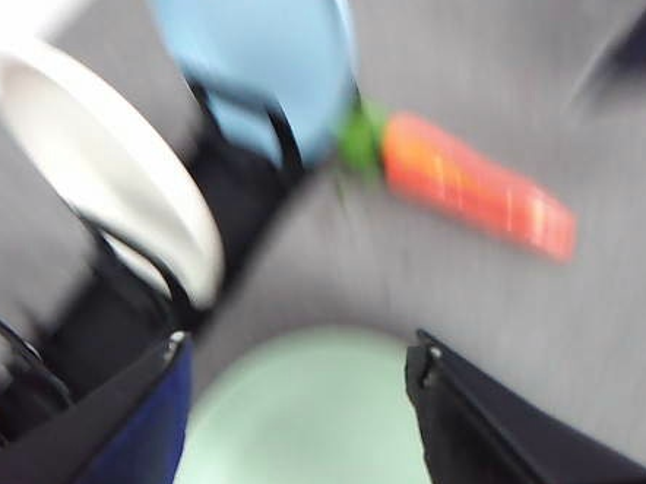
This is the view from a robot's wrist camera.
**Forward distance along the approach axis, fingertips to the carrot at (x=475, y=184)?**
34.0 centimetres

**What is the remaining forward travel for the fingers to reach the green plate at (x=312, y=454)?**
22.7 centimetres

**how to center the jaws on the green plate at (x=312, y=454)? left or right, up or down, how much**
right by 0.6 centimetres / down by 21.4 centimetres

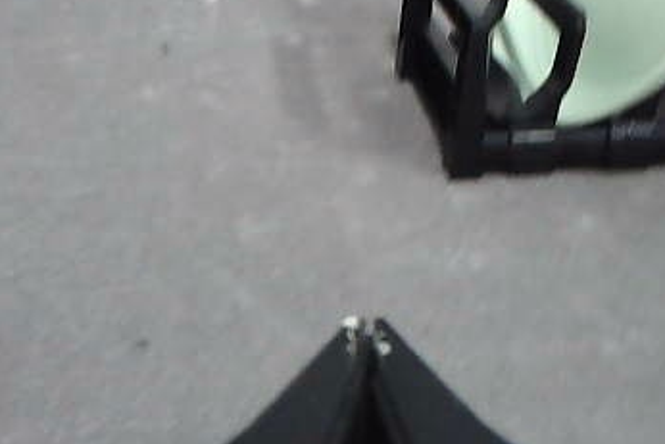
**Forward distance along the approach axis, fingertips to the rack at (x=506, y=95)?**
29.8 centimetres

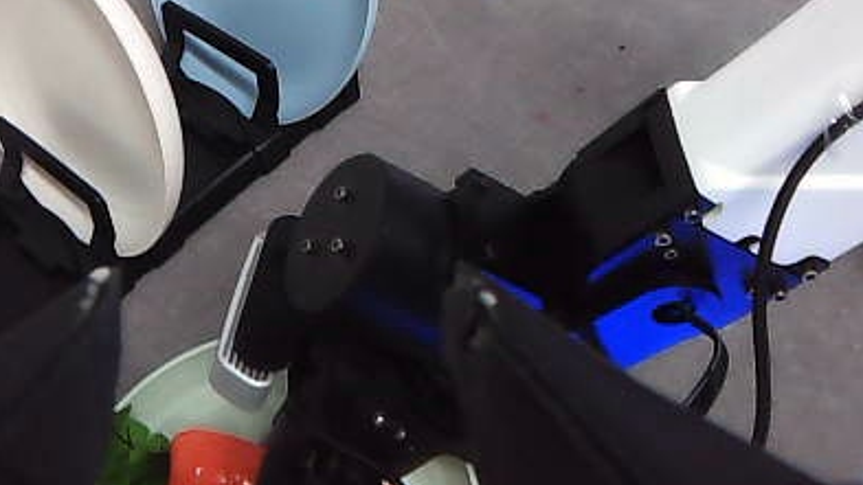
**Forward distance along the approach axis, fingertips to the carrot?**
26.9 centimetres

